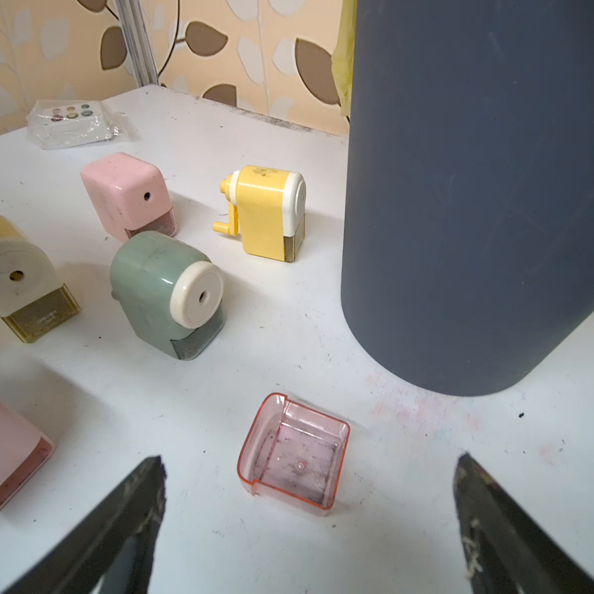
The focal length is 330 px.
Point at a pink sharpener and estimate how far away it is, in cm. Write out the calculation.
Pixel: (125, 184)
Endpoints: (96, 212), (166, 186)
Span in the image = sqrt((166 - 96)**2 + (212 - 186)**2) = 75 px
Actual span ~ 8.0 cm
Depth = focal length * actual span / span in the image = 330 * 8.0 / 75 = 35.2 cm
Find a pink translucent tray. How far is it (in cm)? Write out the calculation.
Pixel: (293, 448)
Endpoints: (246, 438), (341, 465)
Span in the image = sqrt((341 - 246)**2 + (465 - 438)**2) = 99 px
Actual span ~ 7.0 cm
Depth = focal length * actual span / span in the image = 330 * 7.0 / 99 = 23.3 cm
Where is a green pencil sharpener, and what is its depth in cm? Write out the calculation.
Pixel: (165, 277)
Endpoints: (112, 262), (222, 324)
Span in the image = sqrt((222 - 112)**2 + (324 - 262)**2) = 126 px
Actual span ~ 9.6 cm
Depth = focal length * actual span / span in the image = 330 * 9.6 / 126 = 25.1 cm
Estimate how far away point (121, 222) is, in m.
0.342
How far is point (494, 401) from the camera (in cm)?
27.0
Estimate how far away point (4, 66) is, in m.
0.561
